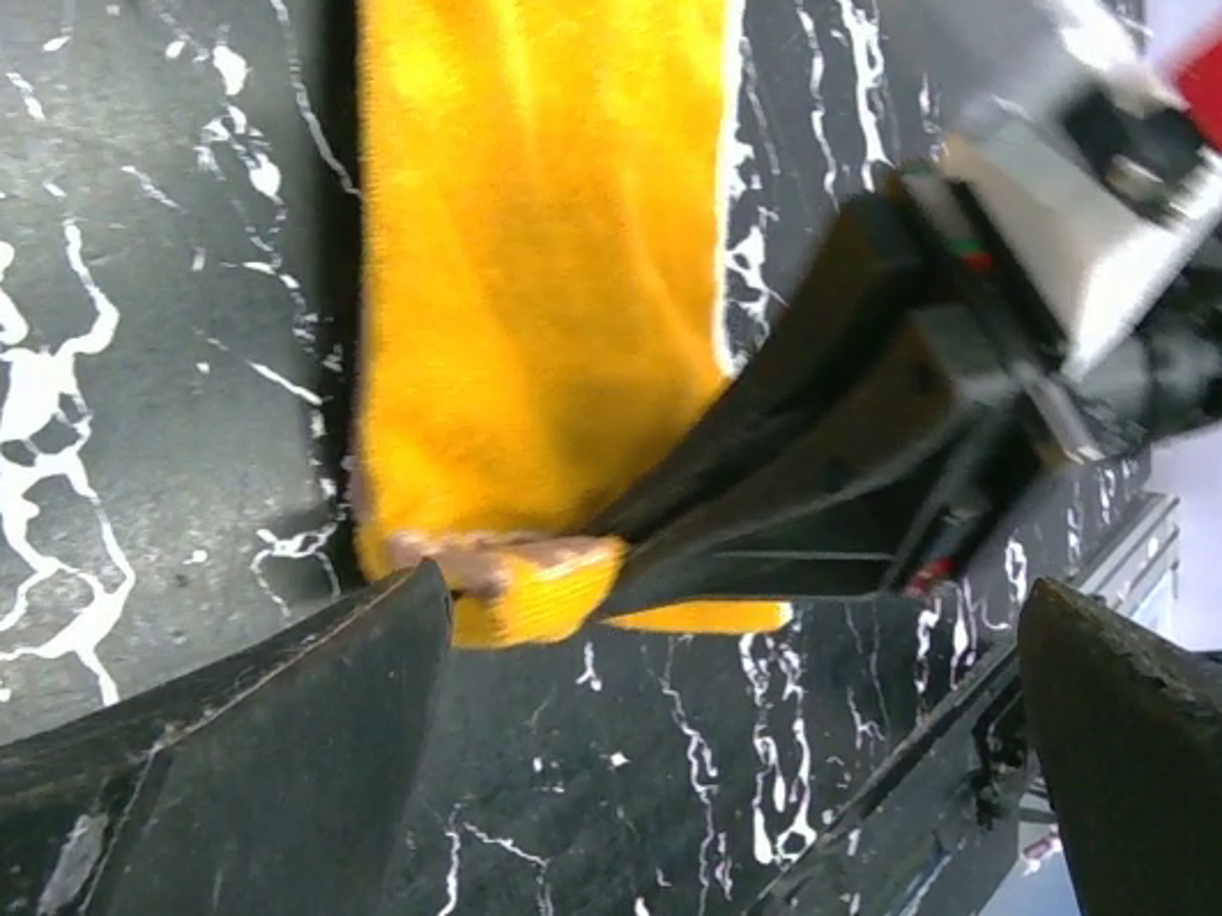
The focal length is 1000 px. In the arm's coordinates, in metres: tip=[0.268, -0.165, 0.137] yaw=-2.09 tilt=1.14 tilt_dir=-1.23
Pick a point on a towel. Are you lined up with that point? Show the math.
Towel: pixel (551, 8)
Where the gripper would land if lowered straight down: (283, 509)
Error right in the image ≈ 0.068 m
Error up in the image ≈ 0.122 m
Image right, in the arm's axes = (cos(yaw), sin(yaw)) = (cos(-2.09), sin(-2.09)) = (-0.496, -0.868)
Image up, in the arm's axes = (-sin(yaw), cos(yaw)) = (0.868, -0.496)
Move = error right * image right + error up * image up = 0.068 * (-0.496, -0.868) + 0.122 * (0.868, -0.496) = (0.072, -0.120) m
Goal = tip + move = (0.268, -0.165) + (0.072, -0.120) = (0.340, -0.285) m
Distance to move = sqrt(0.072^2 + (-0.120)^2) = 0.140 m
Lined up (within 0.02 m)? 0.140 >= 0.02, so no
